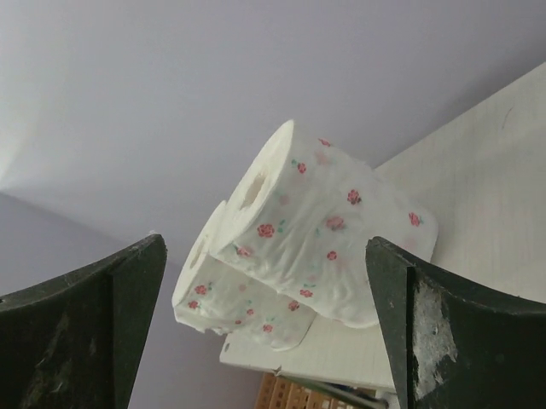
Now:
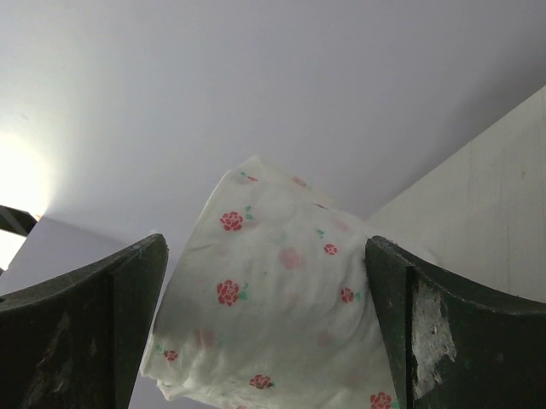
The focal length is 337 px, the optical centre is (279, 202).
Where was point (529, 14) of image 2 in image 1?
[376, 134]
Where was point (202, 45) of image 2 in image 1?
[204, 107]
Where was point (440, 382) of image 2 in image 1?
on the gripper
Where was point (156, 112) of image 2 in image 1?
[155, 135]
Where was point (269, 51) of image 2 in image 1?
[245, 119]
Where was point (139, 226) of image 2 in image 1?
[101, 212]
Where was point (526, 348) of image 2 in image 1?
on the gripper
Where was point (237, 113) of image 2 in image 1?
[215, 147]
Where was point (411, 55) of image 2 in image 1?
[323, 138]
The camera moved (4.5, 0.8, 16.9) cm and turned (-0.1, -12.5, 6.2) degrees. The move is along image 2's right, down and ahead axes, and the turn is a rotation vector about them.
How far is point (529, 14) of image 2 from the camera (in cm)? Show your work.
Match in image 1: (376, 134)
Lens distortion: small
With the camera's turn undone = (376, 134) rotated by (0.1, 12.5, -6.2) degrees = (453, 112)
Disparity in y = 112 - 14 = 98 px
Pixels from centre = 112 - 202 = -90 px
Depth = (focal length × move down - pixels from centre × move ahead) / disparity = (337 × 0.8 - (-90) × 16.9) / 98 = (269.6 - (-1521)) / 98 = 1790.6 / 98 = 18.3 cm
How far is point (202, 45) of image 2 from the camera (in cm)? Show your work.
Match in image 1: (204, 107)
Lens distortion: small
With the camera's turn undone = (204, 107) rotated by (0.1, 12.5, -6.2) degrees = (269, 113)
Disparity in y = 113 - 45 = 68 px
Pixels from centre = 113 - 202 = -89 px
Depth = (focal length × move down - pixels from centre × move ahead) / disparity = (337 × 0.8 - (-89) × 16.9) / 68 = (269.6 - (-1504.1)) / 68 = 1773.7 / 68 = 26.1 cm
